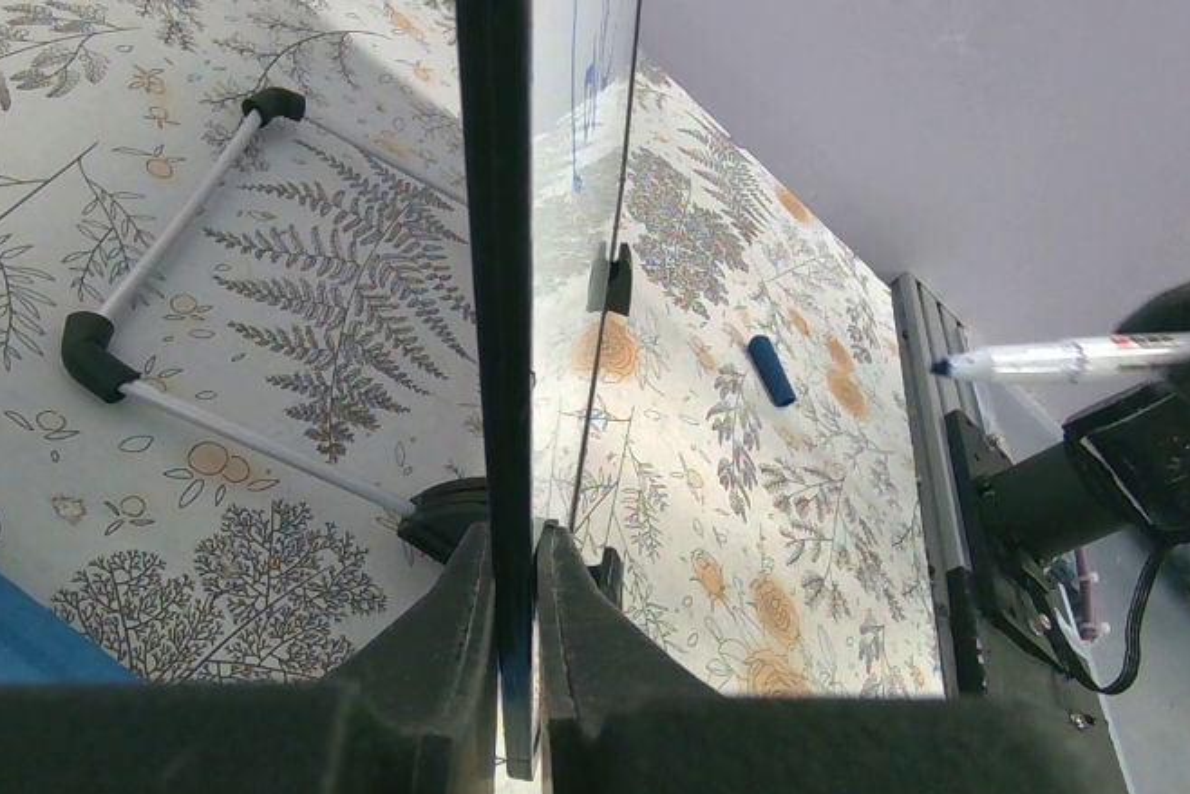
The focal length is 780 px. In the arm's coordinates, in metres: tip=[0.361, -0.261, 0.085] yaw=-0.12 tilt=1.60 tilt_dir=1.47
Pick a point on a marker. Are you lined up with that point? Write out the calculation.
Marker: pixel (1078, 360)
Where the gripper would land if lowered vertically: (354, 683)
Offset right in the picture ≈ 0.089 m
Offset up in the picture ≈ 0.036 m
Picture right, in the arm's axes = (cos(yaw), sin(yaw)) = (cos(-0.12), sin(-0.12)) = (0.993, -0.120)
Picture up, in the arm's axes = (-sin(yaw), cos(yaw)) = (0.120, 0.993)
Move = offset right × picture right + offset up × picture up = 0.089 × (0.993, -0.120) + 0.036 × (0.120, 0.993) = (0.093, 0.025) m
Goal = tip + move = (0.361, -0.261) + (0.093, 0.025) = (0.454, -0.236) m
Length of the move = √(0.093² + 0.025²) = 0.096 m
Lined up (within 0.02 m)? 0.096 ≥ 0.02, so no
